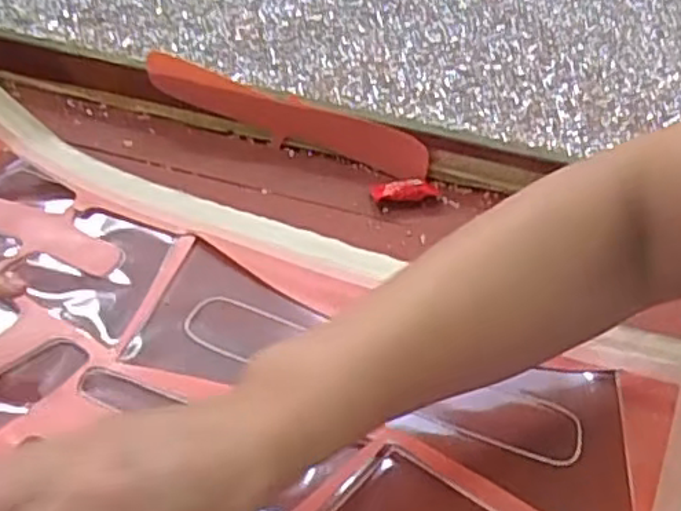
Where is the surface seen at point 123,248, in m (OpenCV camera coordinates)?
(-0.139, -0.005, 0.518)

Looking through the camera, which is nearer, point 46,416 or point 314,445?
point 314,445

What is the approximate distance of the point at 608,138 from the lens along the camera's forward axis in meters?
0.625

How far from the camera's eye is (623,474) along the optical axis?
385mm

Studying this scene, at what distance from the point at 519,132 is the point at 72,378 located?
39.3cm

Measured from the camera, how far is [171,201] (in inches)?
21.60

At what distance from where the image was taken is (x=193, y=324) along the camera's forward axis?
18.56 inches

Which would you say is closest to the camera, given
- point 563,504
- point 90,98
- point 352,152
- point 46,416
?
point 563,504

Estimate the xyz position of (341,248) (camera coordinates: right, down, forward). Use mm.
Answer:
(2, -5, 511)

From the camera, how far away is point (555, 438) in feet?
1.339

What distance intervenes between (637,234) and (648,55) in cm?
45.0

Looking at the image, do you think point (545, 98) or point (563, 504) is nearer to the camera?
point (563, 504)

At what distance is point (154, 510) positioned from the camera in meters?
0.286

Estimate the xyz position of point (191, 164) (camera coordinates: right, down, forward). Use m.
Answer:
(-0.111, -0.069, 0.595)

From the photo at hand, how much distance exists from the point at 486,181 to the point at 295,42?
275 mm

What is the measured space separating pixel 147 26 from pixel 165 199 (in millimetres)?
285

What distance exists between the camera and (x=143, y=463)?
0.289m

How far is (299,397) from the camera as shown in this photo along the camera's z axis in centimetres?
31.8

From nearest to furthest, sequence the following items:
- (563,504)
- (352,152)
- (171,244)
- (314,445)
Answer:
(314,445)
(563,504)
(171,244)
(352,152)

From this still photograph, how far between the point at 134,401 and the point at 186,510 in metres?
0.148

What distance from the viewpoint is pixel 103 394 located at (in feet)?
1.412

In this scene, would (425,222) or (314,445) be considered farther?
(425,222)

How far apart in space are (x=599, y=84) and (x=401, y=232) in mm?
281
